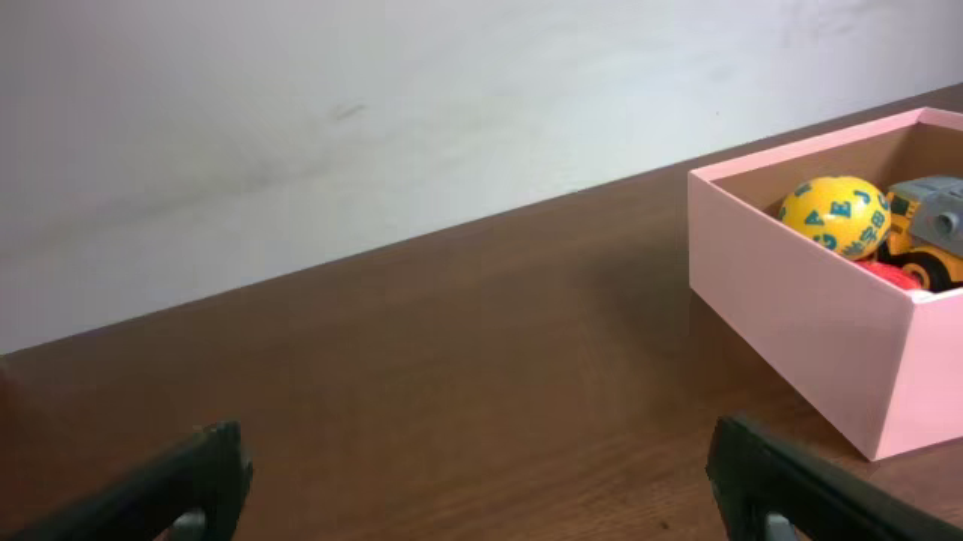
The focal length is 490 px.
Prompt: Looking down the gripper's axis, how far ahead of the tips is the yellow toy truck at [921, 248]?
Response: 22.8 cm

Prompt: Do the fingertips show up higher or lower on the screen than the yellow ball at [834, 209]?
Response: Lower

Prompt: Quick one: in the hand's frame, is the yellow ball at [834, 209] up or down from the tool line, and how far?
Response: Down by 3.5 cm

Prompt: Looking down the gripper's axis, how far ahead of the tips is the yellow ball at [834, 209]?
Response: 24.5 cm

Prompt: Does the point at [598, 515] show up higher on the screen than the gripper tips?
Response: No

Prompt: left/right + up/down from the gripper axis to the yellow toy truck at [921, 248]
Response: Right by 29.5 cm, down by 5.7 cm

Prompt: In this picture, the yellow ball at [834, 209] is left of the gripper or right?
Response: Right

